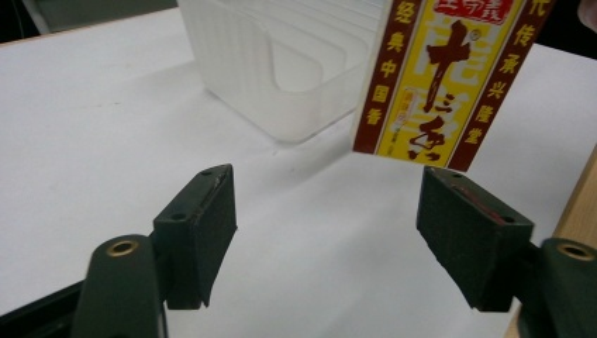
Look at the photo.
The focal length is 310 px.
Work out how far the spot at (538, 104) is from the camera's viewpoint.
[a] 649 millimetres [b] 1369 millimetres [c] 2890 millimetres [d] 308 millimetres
[d]

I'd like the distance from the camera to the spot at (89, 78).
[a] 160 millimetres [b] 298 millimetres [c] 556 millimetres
[b]

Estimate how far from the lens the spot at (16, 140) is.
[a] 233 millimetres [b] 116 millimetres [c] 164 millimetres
[a]

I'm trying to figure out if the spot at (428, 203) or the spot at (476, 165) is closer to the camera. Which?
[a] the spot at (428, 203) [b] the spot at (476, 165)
[a]

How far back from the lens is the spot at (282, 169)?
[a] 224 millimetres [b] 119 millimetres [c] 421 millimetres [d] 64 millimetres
[a]

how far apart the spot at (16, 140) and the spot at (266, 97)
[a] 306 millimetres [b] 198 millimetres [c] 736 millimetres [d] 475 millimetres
[b]

